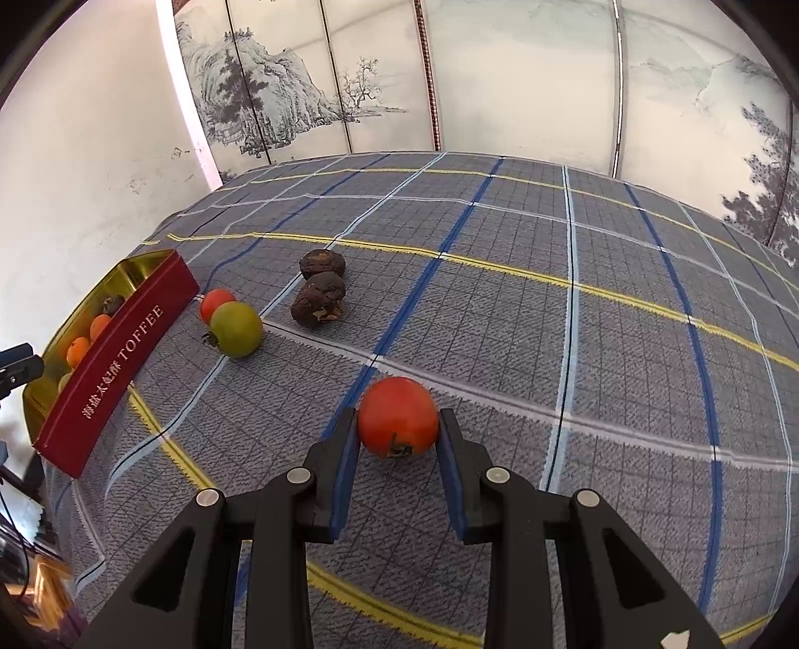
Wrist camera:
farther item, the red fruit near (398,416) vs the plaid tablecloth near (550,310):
The plaid tablecloth
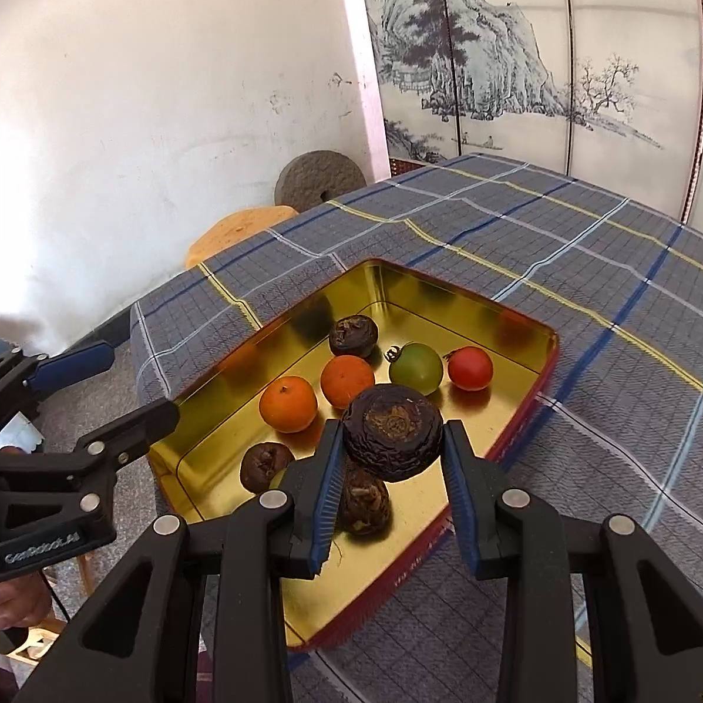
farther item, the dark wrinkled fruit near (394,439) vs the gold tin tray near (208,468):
The gold tin tray
